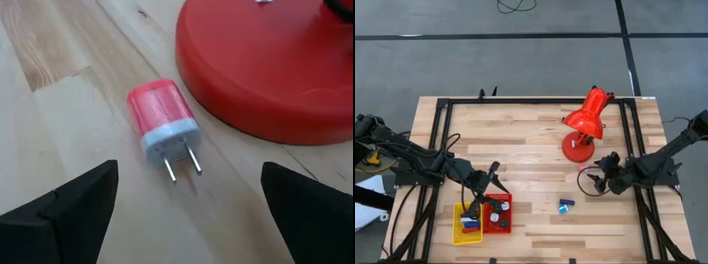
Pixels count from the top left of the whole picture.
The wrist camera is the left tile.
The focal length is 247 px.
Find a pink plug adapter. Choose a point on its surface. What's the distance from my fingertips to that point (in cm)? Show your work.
Where the fingertips would meet: pixel (192, 171), depth: about 10.9 cm
Pink plug adapter: pixel (163, 118), depth: about 11.4 cm
Forward = object depth - fingertip depth = 11.4 - 10.9 = 0.5 cm
Right of the fingertips: about -1.3 cm
Down from the fingertips: about -2.4 cm
Distance = sqrt(forward^2 + right^2 + down^2) = sqrt(0.5^2 + (-1.3)^2 + (-2.4)^2) = 2.8 cm
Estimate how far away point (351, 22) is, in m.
0.124
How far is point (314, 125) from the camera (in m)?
0.121
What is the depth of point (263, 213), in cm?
12.2
